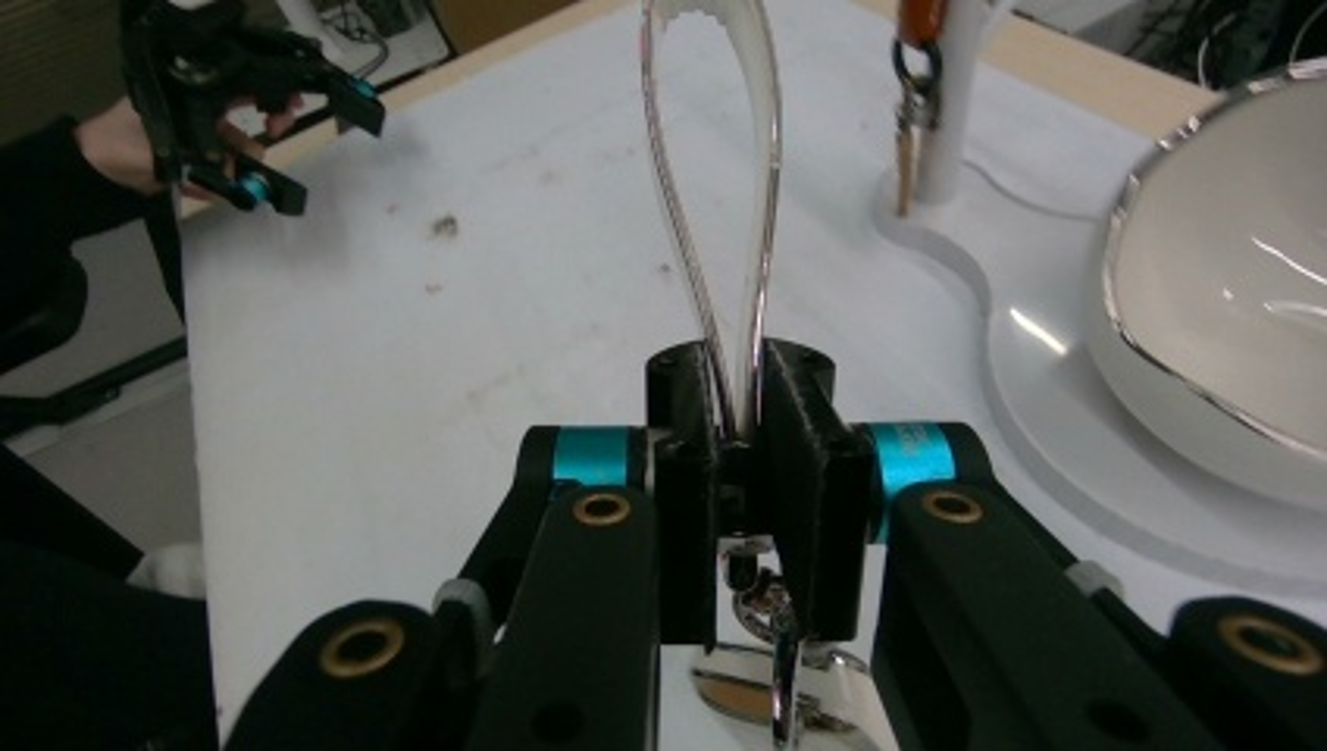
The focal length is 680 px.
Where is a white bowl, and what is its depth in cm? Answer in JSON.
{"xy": [1209, 298], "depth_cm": 25.6}
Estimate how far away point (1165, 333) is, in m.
0.26
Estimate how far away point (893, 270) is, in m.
0.33
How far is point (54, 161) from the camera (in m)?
0.41
